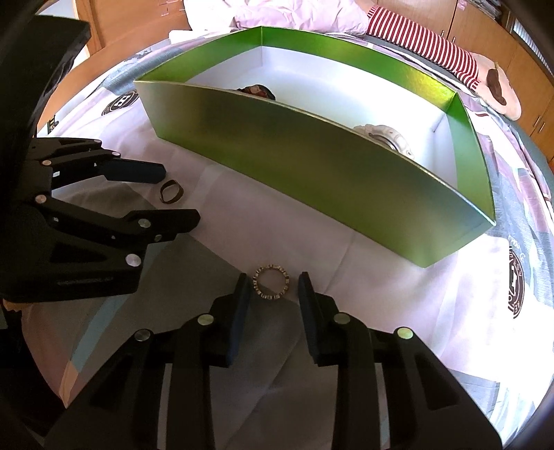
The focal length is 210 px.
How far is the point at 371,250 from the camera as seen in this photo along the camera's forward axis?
13.3cm

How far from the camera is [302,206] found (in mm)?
147

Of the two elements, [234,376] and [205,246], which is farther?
[205,246]

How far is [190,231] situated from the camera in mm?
139

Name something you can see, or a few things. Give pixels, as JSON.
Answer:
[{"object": "red-and-white striped sleeve", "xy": [422, 38]}]

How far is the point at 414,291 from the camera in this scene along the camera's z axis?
0.119m

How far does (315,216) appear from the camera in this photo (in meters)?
0.144

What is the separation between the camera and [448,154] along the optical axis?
146mm

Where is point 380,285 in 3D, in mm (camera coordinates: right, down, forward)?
(69, 39, 122)

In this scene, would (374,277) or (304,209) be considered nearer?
(374,277)

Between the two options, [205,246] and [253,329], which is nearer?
[253,329]

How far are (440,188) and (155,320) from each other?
173 millimetres

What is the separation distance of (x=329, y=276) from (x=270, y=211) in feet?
0.190

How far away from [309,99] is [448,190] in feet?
0.648

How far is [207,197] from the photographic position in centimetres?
15.1

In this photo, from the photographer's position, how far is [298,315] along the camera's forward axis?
0.116m

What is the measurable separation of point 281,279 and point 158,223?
0.260ft

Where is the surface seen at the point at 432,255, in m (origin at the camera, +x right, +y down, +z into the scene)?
(0.104, 0.019, 0.111)
